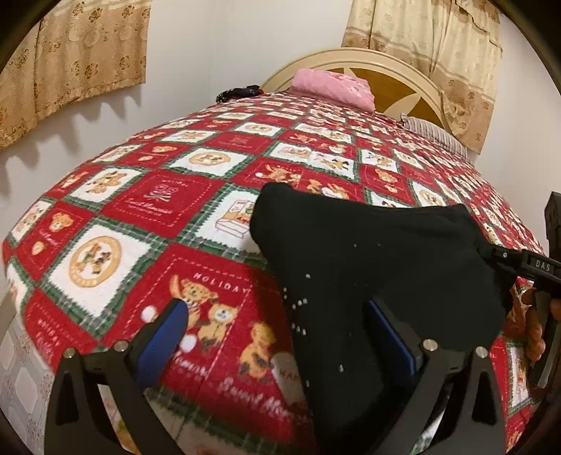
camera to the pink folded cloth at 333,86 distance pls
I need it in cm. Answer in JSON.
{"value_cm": 106.8}

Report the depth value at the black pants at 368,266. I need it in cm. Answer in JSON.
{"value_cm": 11.6}

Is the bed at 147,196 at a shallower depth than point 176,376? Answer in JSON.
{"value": false}

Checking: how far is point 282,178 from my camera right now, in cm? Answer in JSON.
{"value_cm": 24.7}

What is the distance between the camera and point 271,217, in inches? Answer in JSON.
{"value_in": 4.8}

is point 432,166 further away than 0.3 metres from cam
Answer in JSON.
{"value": true}

